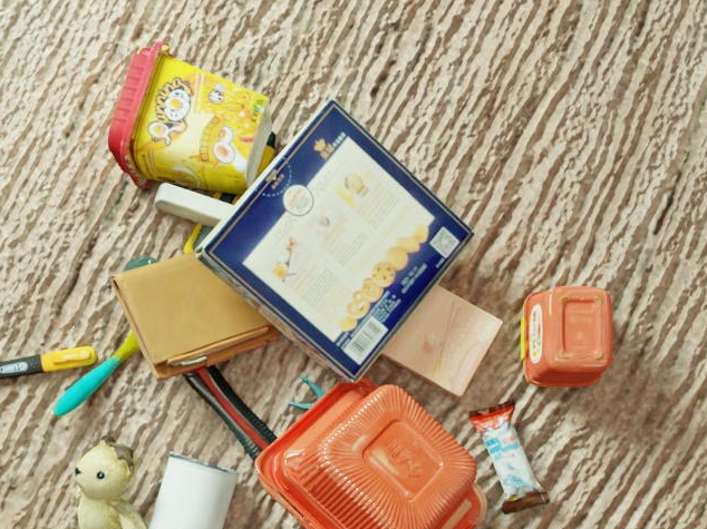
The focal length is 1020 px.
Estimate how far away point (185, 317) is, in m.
0.924
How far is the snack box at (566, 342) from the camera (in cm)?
94.3
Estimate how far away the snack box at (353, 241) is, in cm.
91.5
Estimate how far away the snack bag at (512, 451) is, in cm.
95.9
